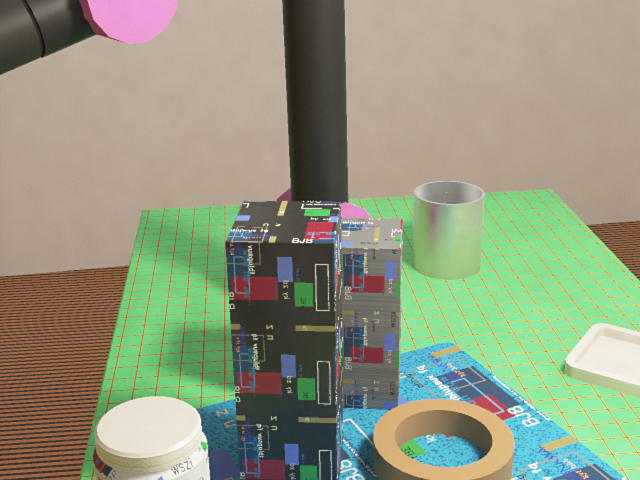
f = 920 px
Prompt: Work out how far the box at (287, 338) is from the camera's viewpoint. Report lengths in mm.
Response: 639mm

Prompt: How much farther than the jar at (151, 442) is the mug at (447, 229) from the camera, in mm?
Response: 434mm

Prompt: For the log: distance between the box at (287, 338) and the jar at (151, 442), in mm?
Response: 118mm

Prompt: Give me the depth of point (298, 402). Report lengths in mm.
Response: 658mm

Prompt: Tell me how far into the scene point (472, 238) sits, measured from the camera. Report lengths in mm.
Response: 1026mm

